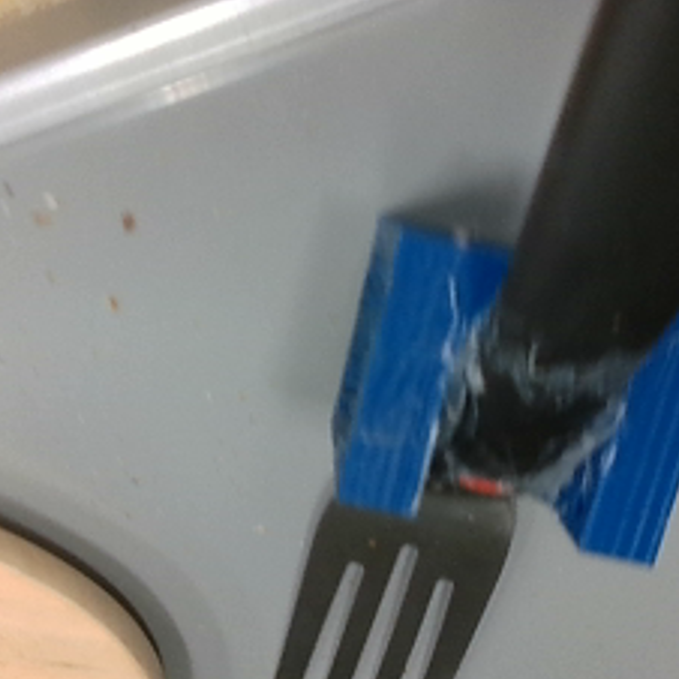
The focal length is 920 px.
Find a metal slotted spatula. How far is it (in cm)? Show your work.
Location: (395, 590)
Edge pixels: (304, 583), (475, 630)
Size in the image = sqrt((475 - 304)^2 + (630 - 583)^2) = 177 px
Physical size ≈ 4.2 cm
Distance = focal length * physical size / size in the image = 920 * 4.2 / 177 = 21.8 cm
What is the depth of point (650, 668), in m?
0.225
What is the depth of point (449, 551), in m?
0.201
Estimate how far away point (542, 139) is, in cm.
15.8
